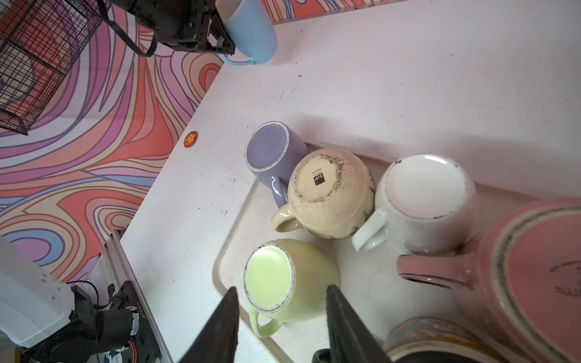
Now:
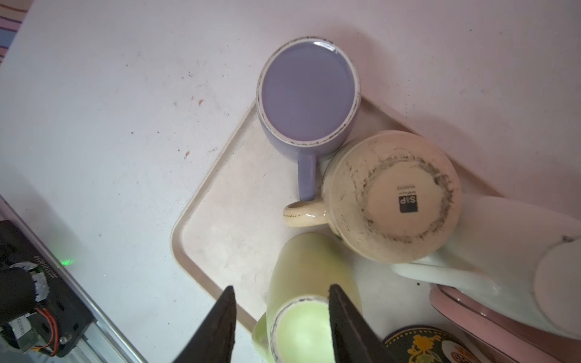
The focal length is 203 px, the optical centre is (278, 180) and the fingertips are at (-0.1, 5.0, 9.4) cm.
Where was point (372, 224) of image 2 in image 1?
[302, 197]
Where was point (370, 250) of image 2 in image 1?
[308, 217]
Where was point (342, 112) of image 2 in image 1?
[282, 148]
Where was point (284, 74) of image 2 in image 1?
[256, 142]
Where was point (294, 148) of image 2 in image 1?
[263, 173]
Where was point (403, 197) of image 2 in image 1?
[316, 176]
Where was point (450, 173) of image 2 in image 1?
[342, 156]
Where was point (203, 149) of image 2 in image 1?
[235, 207]
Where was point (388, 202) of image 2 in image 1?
[308, 182]
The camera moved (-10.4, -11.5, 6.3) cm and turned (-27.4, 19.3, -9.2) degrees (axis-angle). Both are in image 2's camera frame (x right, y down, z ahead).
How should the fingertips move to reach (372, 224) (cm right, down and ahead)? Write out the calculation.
Same point in image 1: (302, 197)
Lens distortion: small
Without the rotation = (302, 197) rotated by (27.4, -19.3, 9.2) degrees = (236, 92)
Shift in x = 236 - 372 = -136 px
Pixels from centre = 236 - 278 = -42 px
Depth = (focal length × move right - pixels from centre × move ahead) / shift = (203 × (-10.4) - (-42) × 6.3) / (-136) = (-2111.2 - (-264.6)) / (-136) = -1846.6 / (-136) = 13.6 cm
Right of the camera = (x - centre x) × depth / focal length = (372 - 278) × 13.6 / 203 = 6.3 cm
Down from the camera = (y - centre y) × depth / focal length = (224 - 180) × 13.6 / 203 = 2.9 cm
From the fingertips = (right, down, depth) - fingertips = (6.3, 2.9, 13.6) - (-0.1, 5.0, 9.4) = (6.4, -2.1, 4.2) cm
Between the fingers? no
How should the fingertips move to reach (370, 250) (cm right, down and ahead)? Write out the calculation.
Same point in image 1: (308, 217)
Lens distortion: small
Without the rotation = (308, 217) rotated by (27.4, -19.3, 9.2) degrees = (239, 116)
Shift in y = 116 - 250 = -134 px
Pixels from centre = 116 - 180 = -64 px
Depth = (focal length × move down - pixels from centre × move ahead) / shift = (203 × (-11.5) - (-64) × 6.3) / (-134) = (-2334.5 - (-403.2)) / (-134) = -1931.3 / (-134) = 14.4 cm
Right of the camera ≈ 6.5 cm
Down from the camera ≈ 4.6 cm
From the fingertips = (right, down, depth) - fingertips = (6.5, 4.6, 14.4) - (-0.1, 5.0, 9.4) = (6.6, -0.4, 5.0) cm
Between the fingers? no
